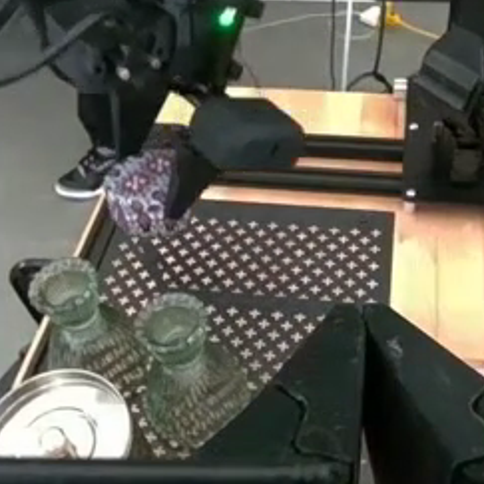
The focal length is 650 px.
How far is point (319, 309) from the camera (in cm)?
45.1
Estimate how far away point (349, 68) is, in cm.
222.2
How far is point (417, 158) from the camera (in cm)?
71.3
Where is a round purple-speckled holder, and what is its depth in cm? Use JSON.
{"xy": [138, 182], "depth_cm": 43.5}
